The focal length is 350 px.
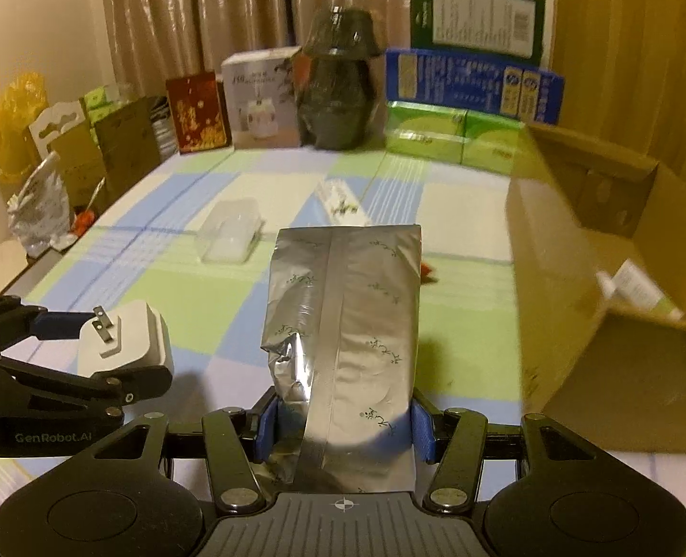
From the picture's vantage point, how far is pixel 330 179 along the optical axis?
506mm

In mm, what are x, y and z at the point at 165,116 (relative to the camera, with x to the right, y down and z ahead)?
(-750, -710, 1283)

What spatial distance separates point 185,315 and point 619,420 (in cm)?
35.3

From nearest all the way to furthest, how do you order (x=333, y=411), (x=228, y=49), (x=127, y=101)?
(x=333, y=411) → (x=127, y=101) → (x=228, y=49)

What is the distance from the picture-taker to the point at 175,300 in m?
0.32

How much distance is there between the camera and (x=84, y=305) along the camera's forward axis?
0.32 m

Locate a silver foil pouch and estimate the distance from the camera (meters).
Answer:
[345, 322], 0.135 meters

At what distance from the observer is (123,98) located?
112.6cm

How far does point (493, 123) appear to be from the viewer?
46.9 centimetres

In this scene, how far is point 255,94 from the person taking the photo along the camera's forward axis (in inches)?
21.47

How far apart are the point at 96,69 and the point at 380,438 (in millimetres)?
2210

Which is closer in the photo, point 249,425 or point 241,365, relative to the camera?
point 249,425

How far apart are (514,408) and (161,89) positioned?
76.94 inches

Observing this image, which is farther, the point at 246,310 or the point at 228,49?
the point at 228,49

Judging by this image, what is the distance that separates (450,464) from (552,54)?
30.47 inches

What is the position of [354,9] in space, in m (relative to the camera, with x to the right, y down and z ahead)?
(0.018, -0.417, 0.436)

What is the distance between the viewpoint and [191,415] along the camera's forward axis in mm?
225

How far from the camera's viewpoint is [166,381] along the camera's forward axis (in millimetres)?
186
